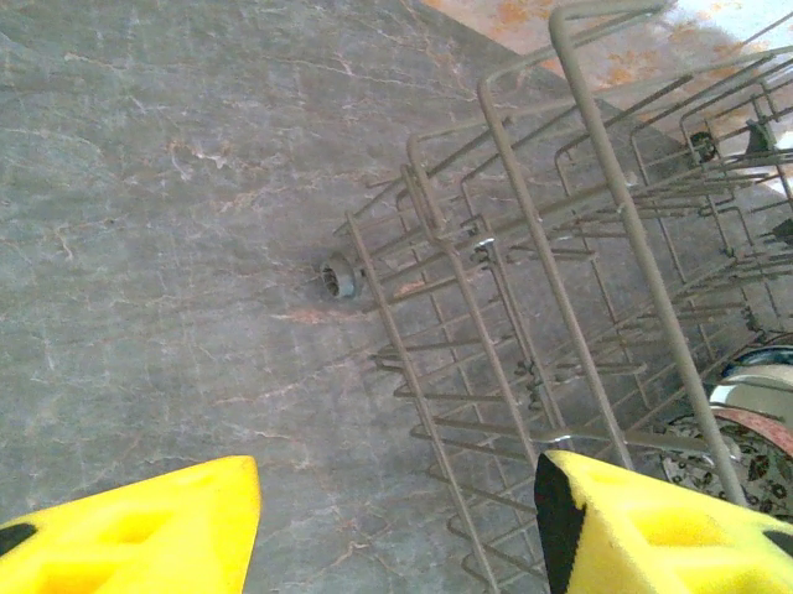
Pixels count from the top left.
How wide is the rack wheel near (342,279) where the fingers would close on it, in millimetres?
32 millimeters.
